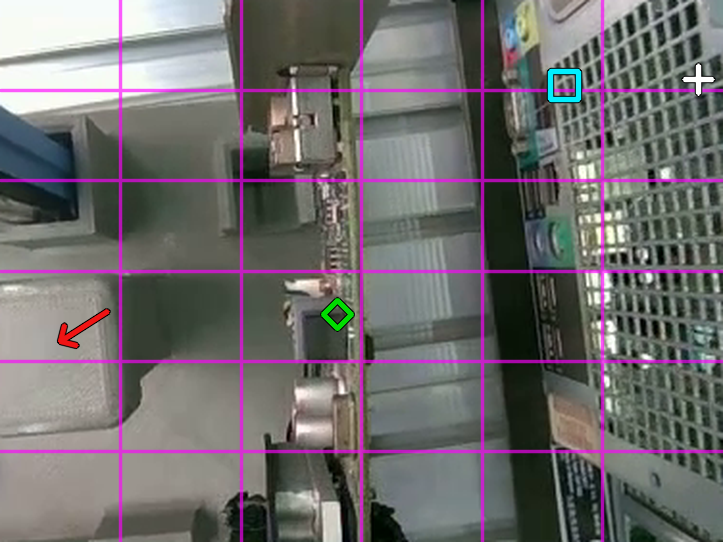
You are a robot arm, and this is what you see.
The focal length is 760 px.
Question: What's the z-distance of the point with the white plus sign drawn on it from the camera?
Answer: approx. 6.7 in

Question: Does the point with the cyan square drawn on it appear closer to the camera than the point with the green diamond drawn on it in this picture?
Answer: no

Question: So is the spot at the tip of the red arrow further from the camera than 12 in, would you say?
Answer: no

